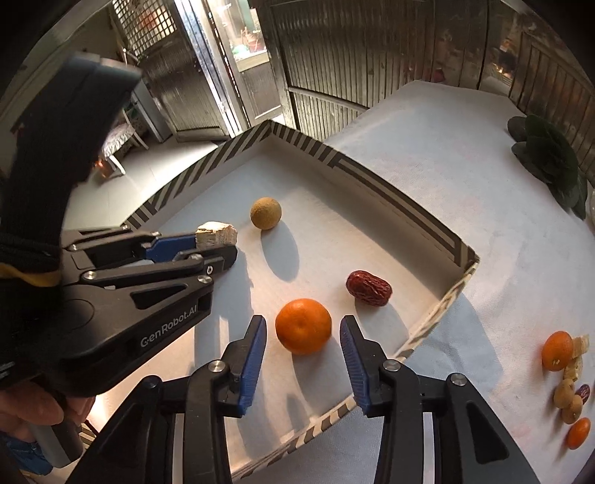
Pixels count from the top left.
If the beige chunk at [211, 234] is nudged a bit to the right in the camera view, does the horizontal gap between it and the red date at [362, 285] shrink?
yes
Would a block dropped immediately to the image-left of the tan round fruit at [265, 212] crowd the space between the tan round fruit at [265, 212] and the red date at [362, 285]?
no
